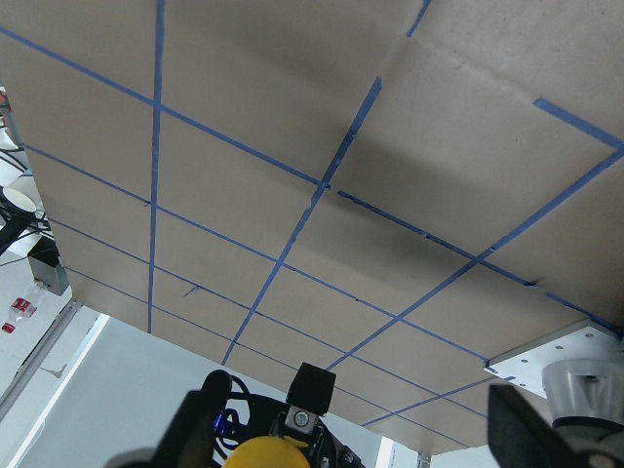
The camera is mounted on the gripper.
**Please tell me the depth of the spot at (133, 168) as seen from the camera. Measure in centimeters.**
About 70.9 cm from the camera.

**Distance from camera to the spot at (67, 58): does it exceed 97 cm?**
no

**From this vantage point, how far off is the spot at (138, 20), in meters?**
The camera is 0.491 m from the spot at (138, 20).

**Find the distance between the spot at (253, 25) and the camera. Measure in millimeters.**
It's 457 mm away.

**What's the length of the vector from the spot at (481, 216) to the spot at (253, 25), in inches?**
Roughly 13.8 in.

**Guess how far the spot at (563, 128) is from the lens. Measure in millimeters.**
Its depth is about 445 mm.

